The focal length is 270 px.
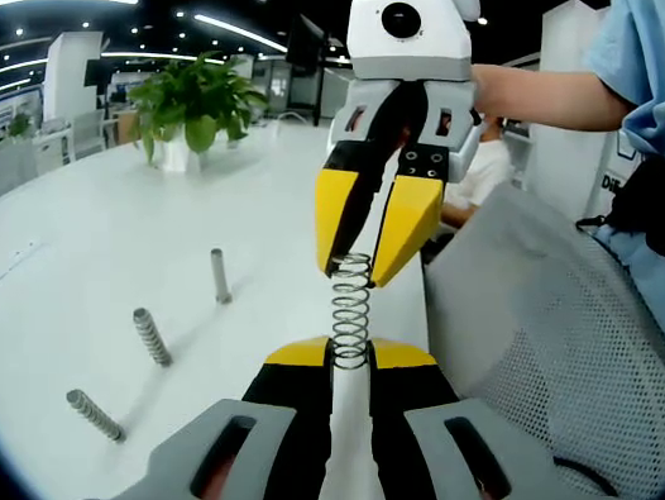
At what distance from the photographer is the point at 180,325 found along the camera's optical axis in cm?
21.5

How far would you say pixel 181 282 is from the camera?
264mm

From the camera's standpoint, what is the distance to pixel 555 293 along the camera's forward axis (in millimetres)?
169

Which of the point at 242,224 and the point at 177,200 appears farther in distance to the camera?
the point at 177,200

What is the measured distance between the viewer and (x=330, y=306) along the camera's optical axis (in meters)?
0.270

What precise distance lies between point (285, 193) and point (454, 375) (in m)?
0.443

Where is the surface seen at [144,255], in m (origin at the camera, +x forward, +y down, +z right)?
(0.289, 0.013, -0.246)

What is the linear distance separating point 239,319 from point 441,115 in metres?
0.232

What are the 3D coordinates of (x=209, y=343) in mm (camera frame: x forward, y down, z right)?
(207, 84, -107)

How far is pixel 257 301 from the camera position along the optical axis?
10.30 inches

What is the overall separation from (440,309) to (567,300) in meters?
0.146

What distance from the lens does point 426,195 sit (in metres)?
0.102

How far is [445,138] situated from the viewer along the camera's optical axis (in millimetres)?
113

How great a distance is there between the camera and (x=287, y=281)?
296mm

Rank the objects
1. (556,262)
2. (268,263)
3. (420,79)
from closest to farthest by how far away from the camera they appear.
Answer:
(420,79)
(556,262)
(268,263)

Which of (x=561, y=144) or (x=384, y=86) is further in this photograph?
(x=561, y=144)

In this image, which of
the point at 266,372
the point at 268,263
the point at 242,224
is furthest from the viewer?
the point at 242,224

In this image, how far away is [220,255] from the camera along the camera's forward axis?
227mm

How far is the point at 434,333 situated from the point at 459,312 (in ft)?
0.119

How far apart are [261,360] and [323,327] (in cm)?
6.8

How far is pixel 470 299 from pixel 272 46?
6272 mm

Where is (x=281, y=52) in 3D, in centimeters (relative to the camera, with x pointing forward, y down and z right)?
(472.4, -435.1, -120.9)

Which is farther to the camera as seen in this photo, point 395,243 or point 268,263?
point 268,263
